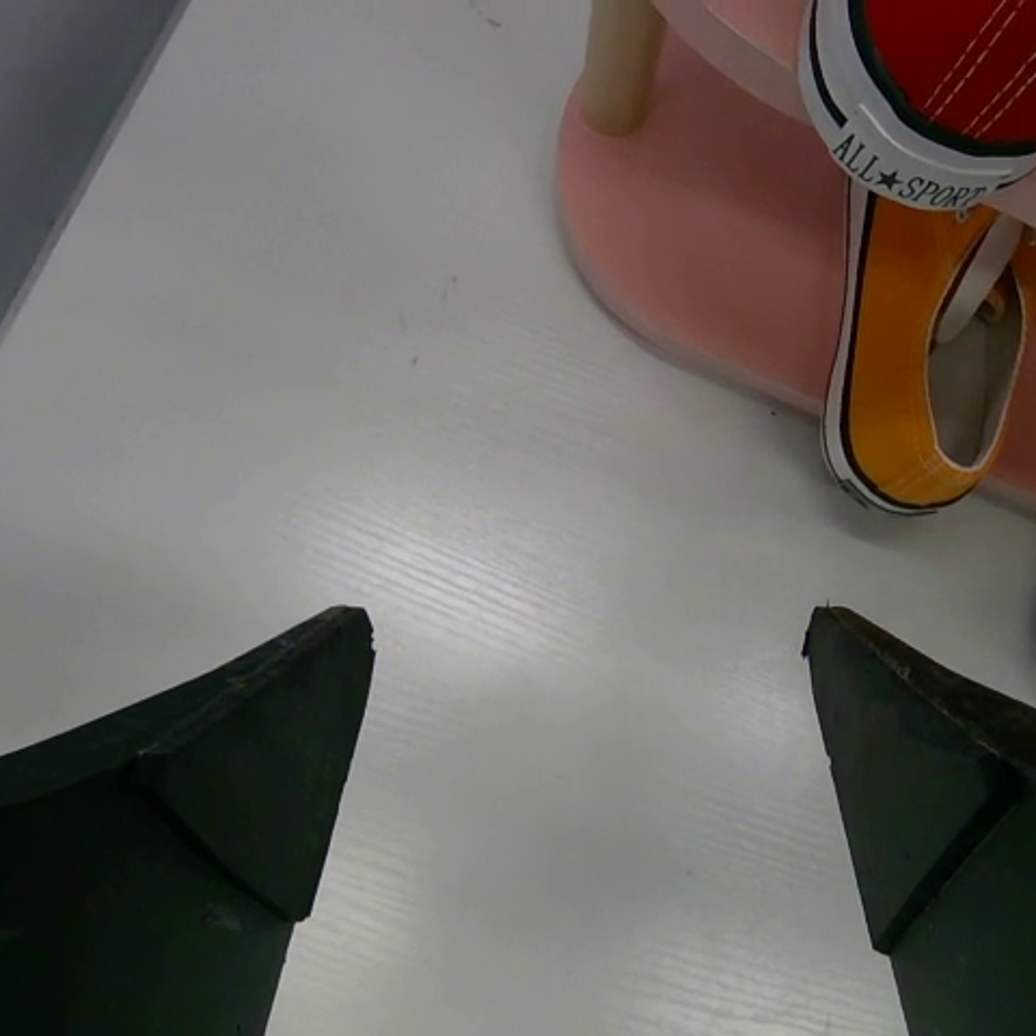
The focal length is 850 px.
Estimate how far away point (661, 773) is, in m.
0.358
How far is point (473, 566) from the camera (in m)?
0.362
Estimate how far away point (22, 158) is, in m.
0.369
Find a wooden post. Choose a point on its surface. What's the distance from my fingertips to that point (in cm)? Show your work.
Where the fingertips would meet: pixel (587, 622), depth ~ 14.9 cm
Wooden post: pixel (622, 37), depth ~ 31.5 cm
Ahead = object depth - fingertip depth = 31.5 - 14.9 = 16.6 cm
Right of the fingertips ~ 0.6 cm
Down from the fingertips ~ -20.1 cm
Total distance = sqrt(ahead**2 + right**2 + down**2) = sqrt(16.6**2 + 0.6**2 + (-20.1)**2) = 26.1 cm
